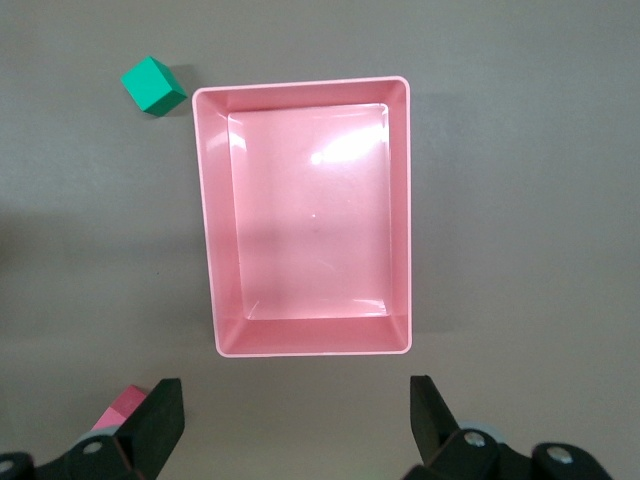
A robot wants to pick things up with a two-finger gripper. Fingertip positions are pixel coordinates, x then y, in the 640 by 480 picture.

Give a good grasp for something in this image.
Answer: [[135, 62], [179, 114]]

